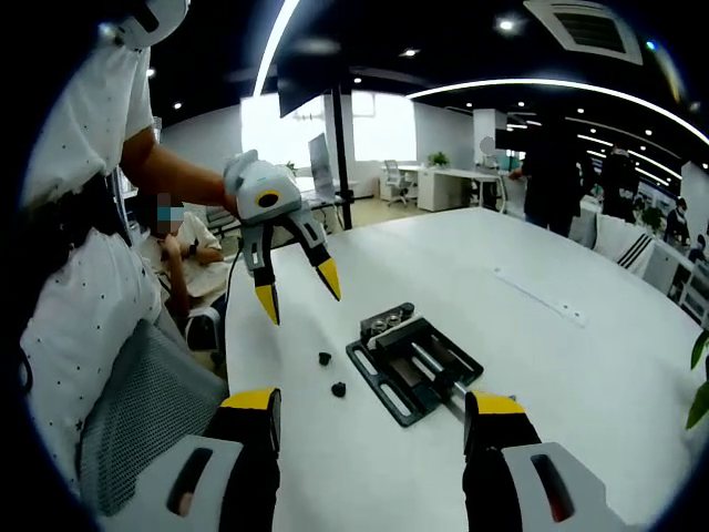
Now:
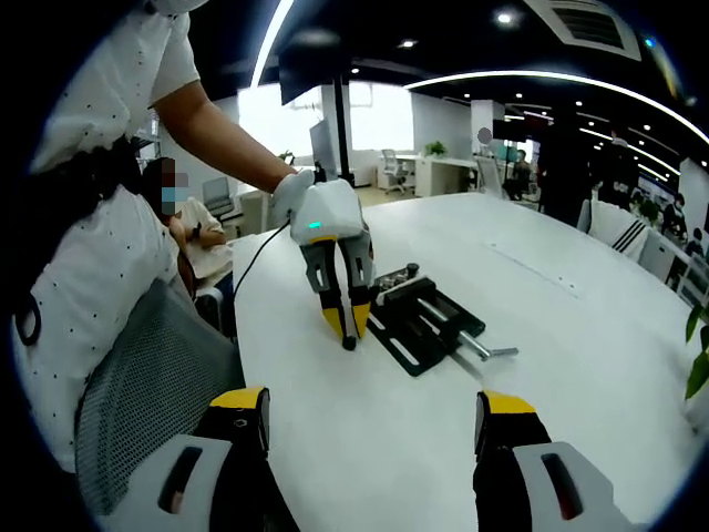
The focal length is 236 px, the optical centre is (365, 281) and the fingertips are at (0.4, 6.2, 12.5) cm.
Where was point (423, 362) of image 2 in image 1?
[415, 413]
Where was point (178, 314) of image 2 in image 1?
[165, 355]
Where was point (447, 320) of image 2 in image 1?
[441, 370]
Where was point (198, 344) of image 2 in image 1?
[187, 385]
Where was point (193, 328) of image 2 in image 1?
[181, 369]
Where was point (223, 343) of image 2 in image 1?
[212, 382]
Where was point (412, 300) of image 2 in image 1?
[406, 345]
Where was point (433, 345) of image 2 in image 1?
[426, 396]
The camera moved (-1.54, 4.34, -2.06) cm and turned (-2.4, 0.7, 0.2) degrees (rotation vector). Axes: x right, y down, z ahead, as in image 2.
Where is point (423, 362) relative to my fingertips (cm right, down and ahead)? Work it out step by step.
Match in image 1: (415, 413)
Lens distortion: too large to triangulate
Estimated depth ≈ 26.4 cm
Right of the camera ≈ 7.0 cm
Down from the camera ≈ 9.7 cm
Offset = (right, down, depth) − fingertips = (7.0, 9.7, 26.4) − (0.4, 6.2, 12.5) = (6.6, 3.5, 13.9) cm
Between the fingers? no
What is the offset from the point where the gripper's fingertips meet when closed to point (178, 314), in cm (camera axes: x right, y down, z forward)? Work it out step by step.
Match in image 1: (165, 355)
Lens distortion: too large to triangulate
Estimated depth ≈ 22.6 cm
Right of the camera ≈ -23.5 cm
Down from the camera ≈ 4.1 cm
Offset = (right, down, depth) − fingertips = (-23.5, 4.1, 22.6) − (0.4, 6.2, 12.5) = (-23.9, -2.1, 10.1) cm
Between the fingers? no
